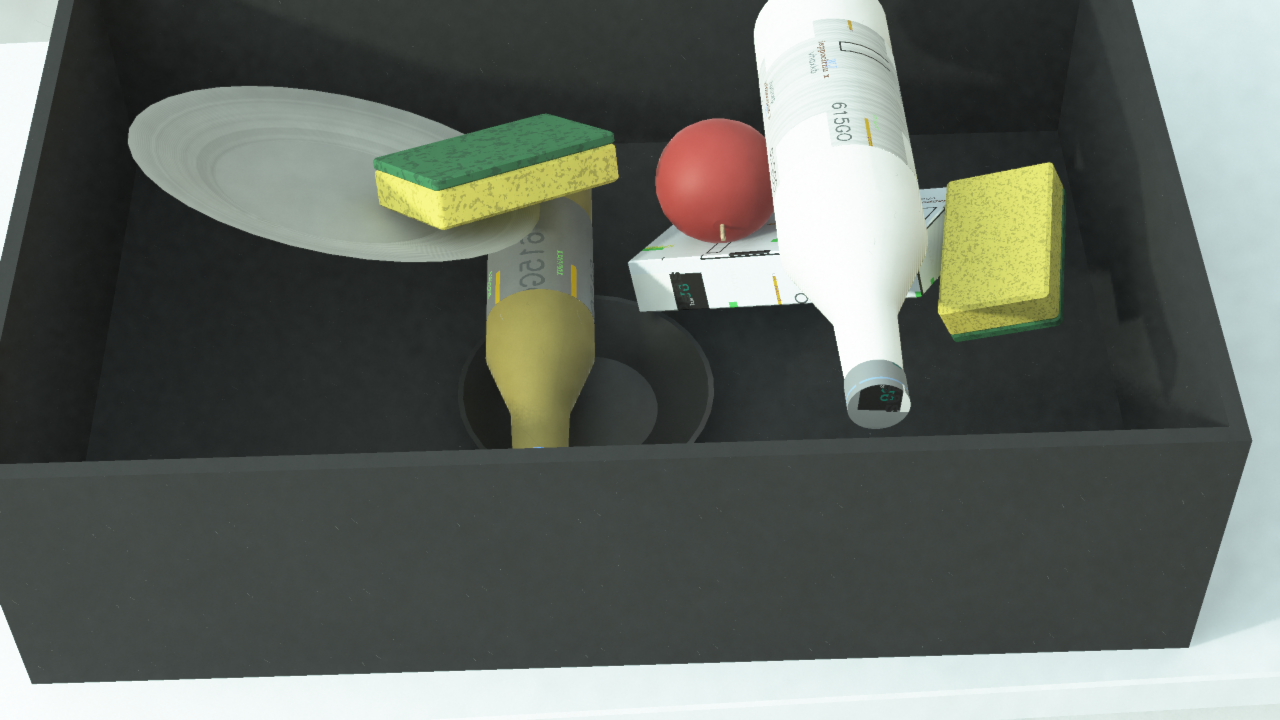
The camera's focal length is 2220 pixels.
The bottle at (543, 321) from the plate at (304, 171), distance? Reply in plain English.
They're about 0.16 m apart.
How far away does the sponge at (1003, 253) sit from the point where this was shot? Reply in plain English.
Somewhere near 1.18 m.
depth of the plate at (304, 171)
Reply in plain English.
1.24 m or so.
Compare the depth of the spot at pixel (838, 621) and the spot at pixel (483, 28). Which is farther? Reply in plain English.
Farther: the spot at pixel (483, 28)
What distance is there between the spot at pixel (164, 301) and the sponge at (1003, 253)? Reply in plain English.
Best guess: 0.50 m.
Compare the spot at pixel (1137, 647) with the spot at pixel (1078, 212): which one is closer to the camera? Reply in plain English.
Closer: the spot at pixel (1137, 647)
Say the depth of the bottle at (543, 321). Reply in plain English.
Looks like 1.20 m.
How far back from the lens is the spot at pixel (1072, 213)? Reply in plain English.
Maybe 1.36 m.
